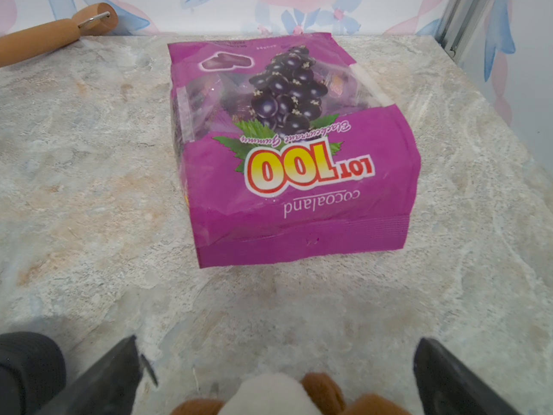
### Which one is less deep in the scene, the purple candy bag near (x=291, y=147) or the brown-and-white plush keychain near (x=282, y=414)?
the brown-and-white plush keychain

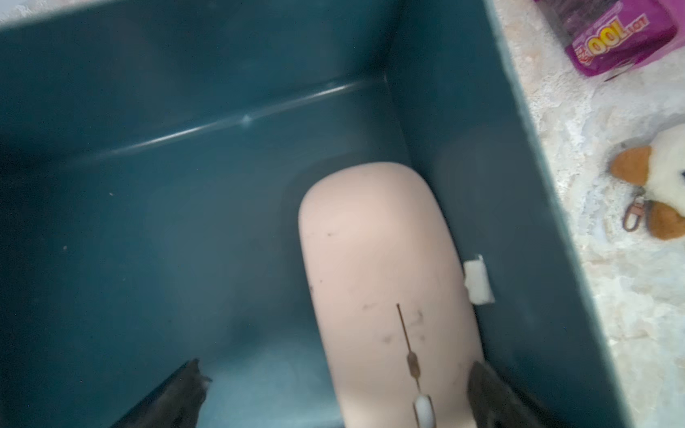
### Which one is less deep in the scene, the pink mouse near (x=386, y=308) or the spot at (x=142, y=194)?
the pink mouse near (x=386, y=308)

